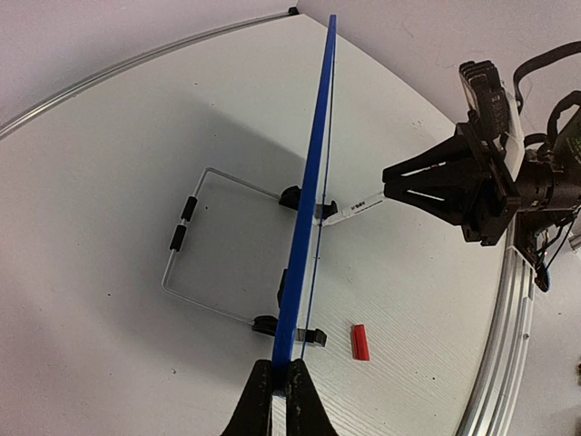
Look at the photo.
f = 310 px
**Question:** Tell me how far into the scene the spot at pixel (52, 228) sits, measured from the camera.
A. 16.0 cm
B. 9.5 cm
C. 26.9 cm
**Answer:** C.

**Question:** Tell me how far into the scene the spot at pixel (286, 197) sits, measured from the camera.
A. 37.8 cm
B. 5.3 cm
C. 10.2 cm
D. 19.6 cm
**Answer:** A.

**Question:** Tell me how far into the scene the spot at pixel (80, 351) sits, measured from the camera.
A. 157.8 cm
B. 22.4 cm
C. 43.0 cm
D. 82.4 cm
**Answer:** B.

